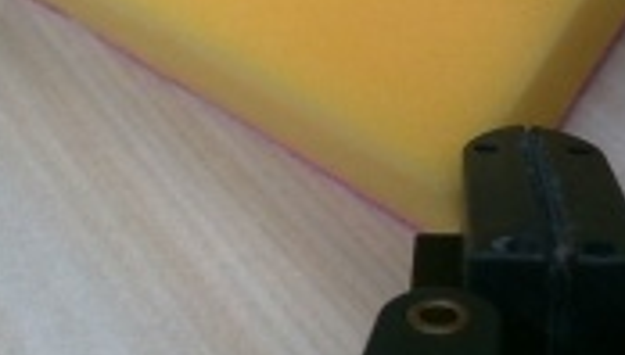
Operator: Answer this for the image: pixel (141, 277) closer to the camera than pixel (364, 66)? Write 1 for yes and 0 for no.
Robot: 0
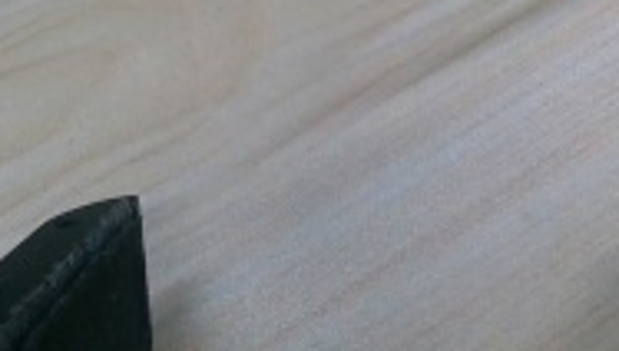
Operator: Answer this for the image: pixel (246, 8) closer to the camera than pixel (577, 326)? Write 1 for yes and 0 for no.
Robot: 0
